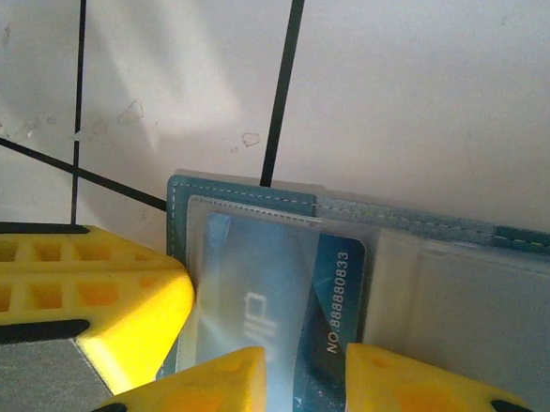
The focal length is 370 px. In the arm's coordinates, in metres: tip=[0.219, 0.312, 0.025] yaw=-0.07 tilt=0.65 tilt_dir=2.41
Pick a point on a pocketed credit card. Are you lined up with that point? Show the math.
Pocketed credit card: pixel (281, 285)
Going straight down, the gripper lands at: (319, 353)
Offset right in the image ≈ -0.012 m
Offset up in the image ≈ 0.017 m
Image right, in the arm's axes = (cos(yaw), sin(yaw)) = (cos(-0.07), sin(-0.07)) = (0.998, -0.070)
Image up, in the arm's axes = (-sin(yaw), cos(yaw)) = (0.070, 0.998)
Move = offset right · image right + offset up · image up = -0.012 · (0.998, -0.070) + 0.017 · (0.070, 0.998) = (-0.011, 0.018) m
New position = tip + move = (0.219, 0.312) + (-0.011, 0.018) = (0.208, 0.330) m
Distance to move = √((-0.011)² + 0.018²) = 0.021 m
Lined up (within 0.02 m)? 0.021 ≥ 0.02, so no
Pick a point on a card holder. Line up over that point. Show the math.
Card holder: pixel (489, 303)
Going straight down, the gripper lands at: (319, 353)
Offset right in the image ≈ 0.040 m
Offset up in the image ≈ 0.019 m
Image right, in the arm's axes = (cos(yaw), sin(yaw)) = (cos(-0.07), sin(-0.07)) = (0.998, -0.070)
Image up, in the arm's axes = (-sin(yaw), cos(yaw)) = (0.070, 0.998)
Move = offset right · image right + offset up · image up = 0.040 · (0.998, -0.070) + 0.019 · (0.070, 0.998) = (0.041, 0.016) m
New position = tip + move = (0.219, 0.312) + (0.041, 0.016) = (0.260, 0.328) m
Distance to move = √(0.041² + 0.016²) = 0.044 m
Lined up to begin with (within 0.02 m)? 0.044 ≥ 0.02, so no
